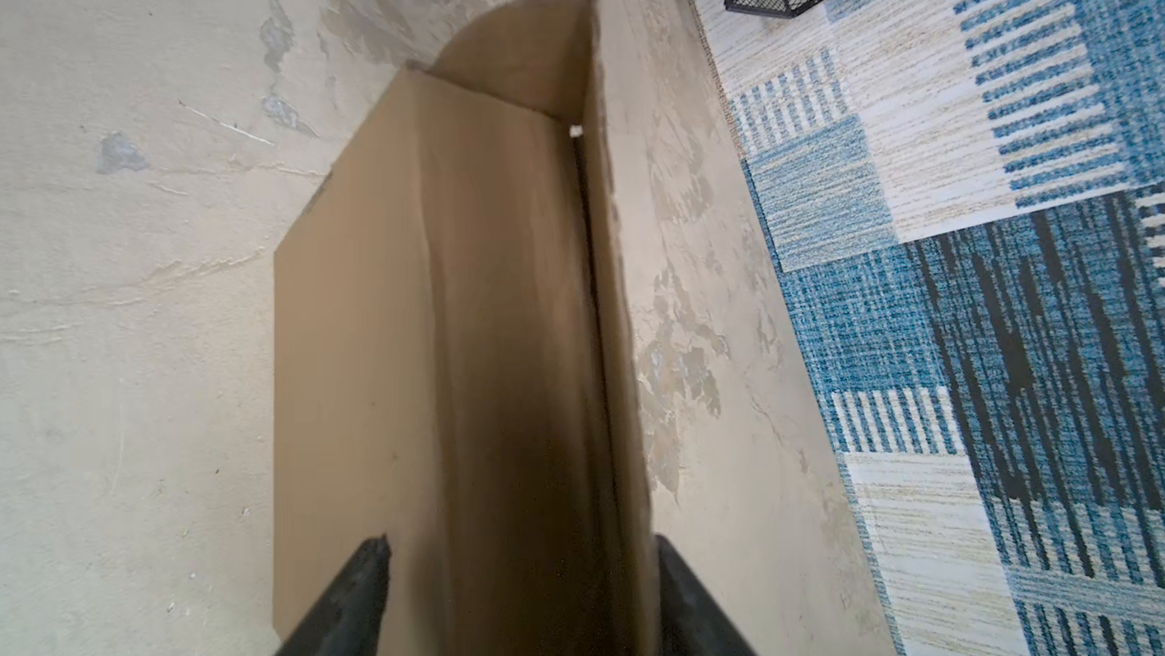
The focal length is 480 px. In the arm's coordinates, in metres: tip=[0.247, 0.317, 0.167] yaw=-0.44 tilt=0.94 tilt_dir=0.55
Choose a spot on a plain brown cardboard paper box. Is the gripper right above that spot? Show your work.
Plain brown cardboard paper box: at (457, 428)
Going straight down, the gripper lands at: (508, 571)
Error right in the picture: about -0.013 m
Error up in the picture: about 0.025 m
Picture right, in the arm's axes = (cos(yaw), sin(yaw)) = (cos(-0.44), sin(-0.44)) = (0.905, -0.426)
Picture up, in the arm's axes = (-sin(yaw), cos(yaw)) = (0.426, 0.905)
Move = error right * picture right + error up * picture up = -0.013 * (0.905, -0.426) + 0.025 * (0.426, 0.905) = (-0.001, 0.028) m
New position = tip + move = (0.247, 0.317) + (-0.001, 0.028) = (0.246, 0.345) m
Distance to move = sqrt((-0.001)^2 + 0.028^2) = 0.028 m
Lined up (within 0.02 m)? 0.028 >= 0.02, so no
